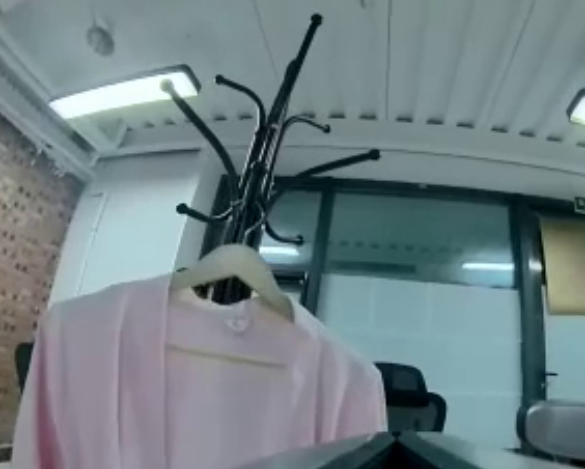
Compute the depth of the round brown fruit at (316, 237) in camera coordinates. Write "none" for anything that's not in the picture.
none
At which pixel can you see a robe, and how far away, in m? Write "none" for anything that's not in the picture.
(191, 382), 0.36 m
